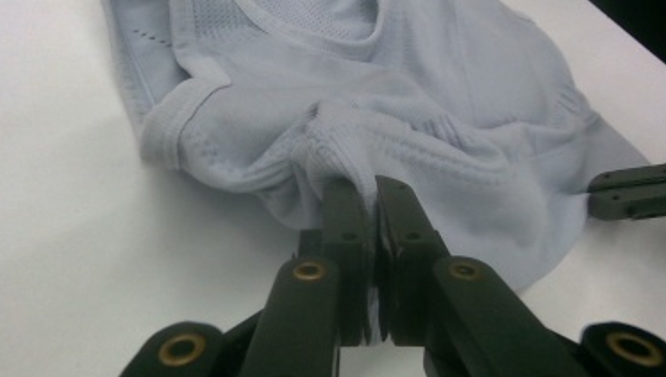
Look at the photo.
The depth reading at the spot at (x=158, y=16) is twenty-one centimetres.
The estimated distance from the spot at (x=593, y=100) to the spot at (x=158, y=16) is thirty-three centimetres.
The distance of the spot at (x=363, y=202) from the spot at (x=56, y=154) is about fifteen centimetres.
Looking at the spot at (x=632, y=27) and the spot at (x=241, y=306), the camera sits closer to the spot at (x=241, y=306).
